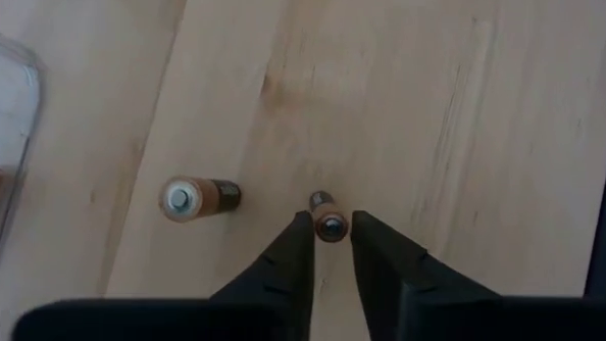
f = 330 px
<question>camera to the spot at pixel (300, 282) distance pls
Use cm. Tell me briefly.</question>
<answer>The spot at pixel (300, 282) appears at a camera distance of 6.5 centimeters.</answer>
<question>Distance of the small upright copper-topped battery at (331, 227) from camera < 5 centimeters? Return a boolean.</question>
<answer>false</answer>
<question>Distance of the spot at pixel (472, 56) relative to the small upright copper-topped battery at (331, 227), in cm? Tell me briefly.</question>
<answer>The small upright copper-topped battery at (331, 227) and the spot at pixel (472, 56) are 10.3 centimeters apart.</answer>
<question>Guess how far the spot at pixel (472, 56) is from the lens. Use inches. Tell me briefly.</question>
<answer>Seen from the camera, the spot at pixel (472, 56) lies at a depth of 5.6 inches.</answer>
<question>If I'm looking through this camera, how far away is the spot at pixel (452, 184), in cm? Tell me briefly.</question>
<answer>The distance from the camera to the spot at pixel (452, 184) is 14.0 centimeters.</answer>
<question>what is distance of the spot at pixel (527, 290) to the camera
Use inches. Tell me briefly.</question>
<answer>The depth of the spot at pixel (527, 290) is 5.3 inches.</answer>
